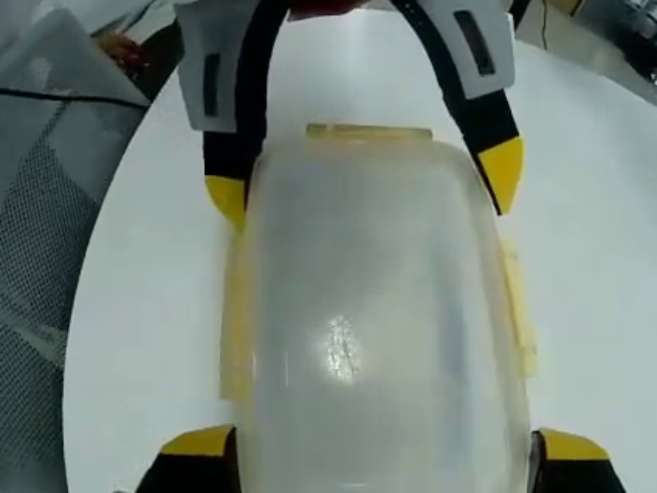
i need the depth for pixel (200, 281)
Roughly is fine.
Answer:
20 centimeters.
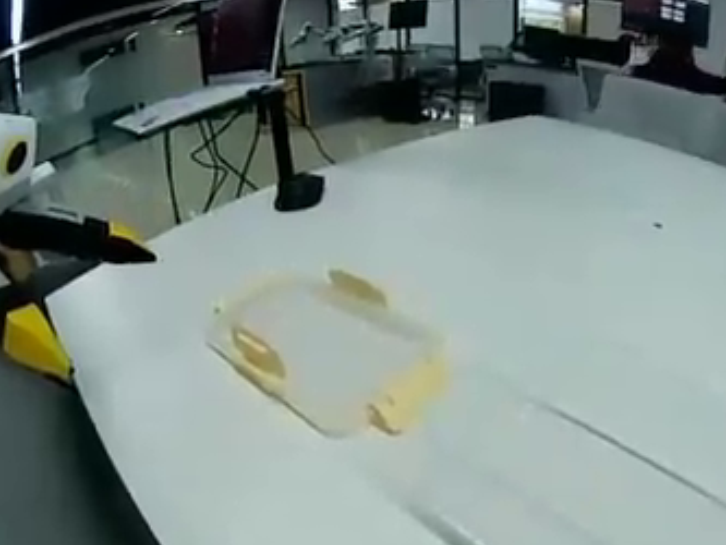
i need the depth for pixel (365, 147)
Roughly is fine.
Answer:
336 centimeters.
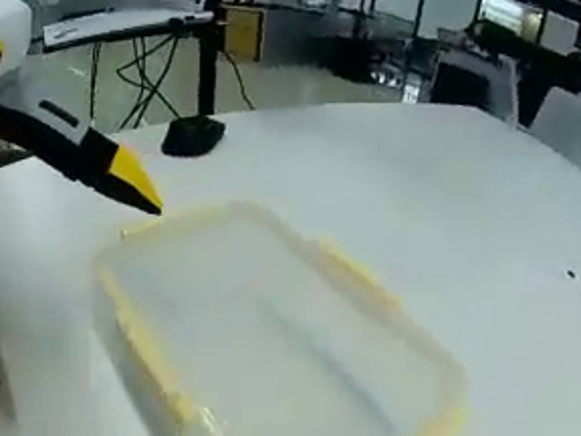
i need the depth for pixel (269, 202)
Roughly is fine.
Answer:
40 centimeters.
